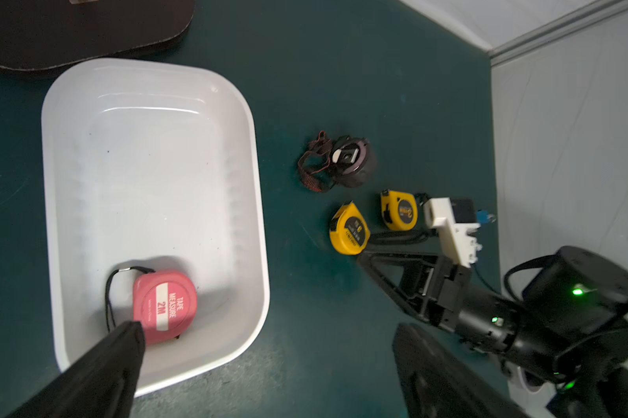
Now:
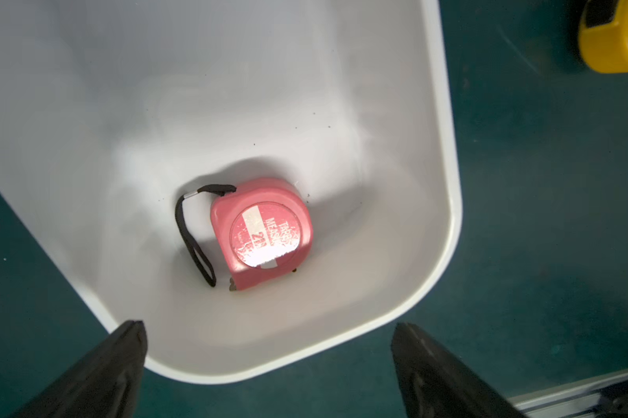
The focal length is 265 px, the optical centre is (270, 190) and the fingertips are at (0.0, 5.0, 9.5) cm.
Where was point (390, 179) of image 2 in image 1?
[244, 283]
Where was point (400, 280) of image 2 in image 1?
[233, 342]
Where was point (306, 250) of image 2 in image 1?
[188, 322]
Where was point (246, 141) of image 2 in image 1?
[168, 244]
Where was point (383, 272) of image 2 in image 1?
[226, 339]
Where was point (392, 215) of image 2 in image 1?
[242, 307]
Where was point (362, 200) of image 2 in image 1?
[228, 297]
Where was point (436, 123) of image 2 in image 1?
[260, 253]
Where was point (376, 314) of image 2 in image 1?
[213, 360]
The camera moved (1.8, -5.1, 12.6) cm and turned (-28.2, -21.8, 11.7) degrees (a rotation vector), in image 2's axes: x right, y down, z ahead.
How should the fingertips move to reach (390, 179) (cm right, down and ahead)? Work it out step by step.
In image 1: (244, 283)
Lens distortion: small, but non-square pixels can throw off triangulation
Depth: about 14.6 cm
Right of the camera = (x - centre x) * depth / focal length = (390 - 270) * 14.6 / 265 = 6.6 cm
Down from the camera = (y - centre y) * depth / focal length = (179 - 190) * 14.6 / 265 = -0.6 cm
From the fingertips = (right, down, depth) - fingertips = (6.6, -0.6, 14.6) - (0.0, 5.0, 9.5) = (6.6, -5.6, 5.1) cm
Between the fingers? no
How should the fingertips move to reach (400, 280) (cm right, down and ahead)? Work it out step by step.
In image 1: (233, 342)
Lens distortion: small, but non-square pixels can throw off triangulation
Depth: about 13.4 cm
Right of the camera: about 6.6 cm
Down from the camera: about 4.3 cm
From the fingertips = (right, down, depth) - fingertips = (6.6, 4.3, 13.4) - (0.0, 5.0, 9.5) = (6.6, -0.7, 3.9) cm
Between the fingers? no
